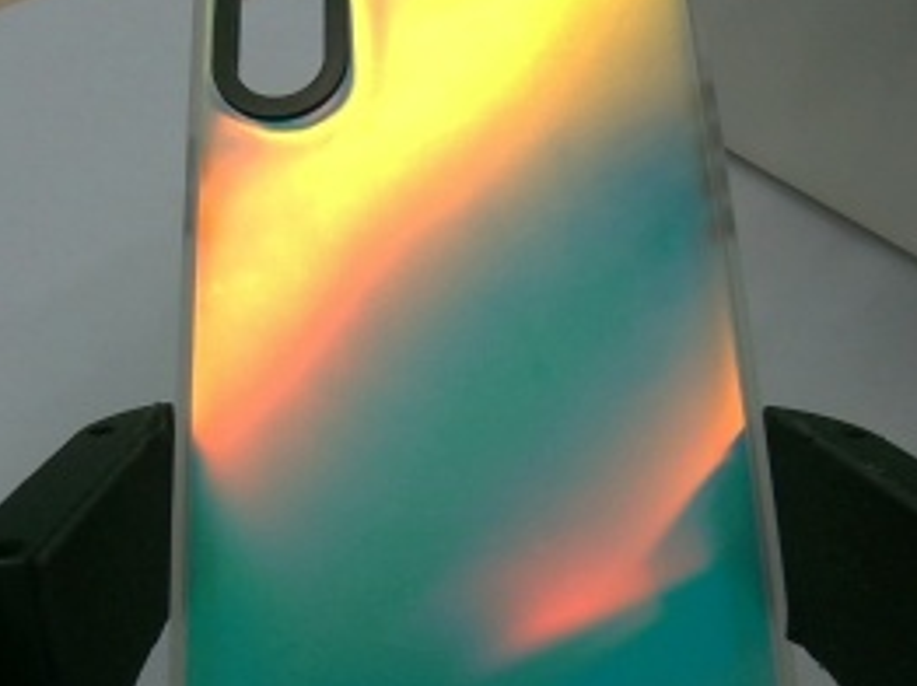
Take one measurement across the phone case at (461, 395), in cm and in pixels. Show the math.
Real size ~ 6.1 cm
Edge pixels: (190, 395), (740, 395)
Size in pixels = 740 - 190 = 550 px
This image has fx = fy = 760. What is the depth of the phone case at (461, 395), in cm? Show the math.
Depth = focal length * real size / size in pixels = 760 * 6.1 / 550 = 8.4 cm
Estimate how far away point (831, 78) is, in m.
0.23
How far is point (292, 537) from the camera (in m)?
0.08
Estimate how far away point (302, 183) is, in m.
0.09
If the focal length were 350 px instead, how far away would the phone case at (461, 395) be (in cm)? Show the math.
Depth = focal length * real size / size in pixels = 350 * 6.1 / 550 = 3.9 cm
